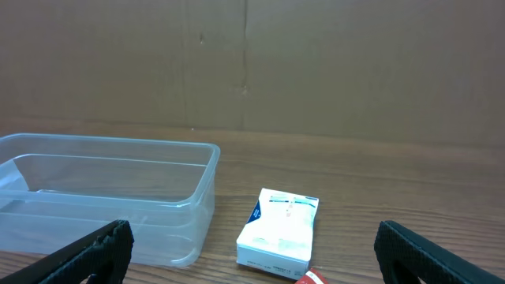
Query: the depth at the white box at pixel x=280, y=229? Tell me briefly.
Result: It's about 30 centimetres away.
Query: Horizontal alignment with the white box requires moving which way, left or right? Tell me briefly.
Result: Should be right.
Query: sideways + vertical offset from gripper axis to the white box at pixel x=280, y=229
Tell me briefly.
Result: Shift 3 centimetres right and 15 centimetres down.
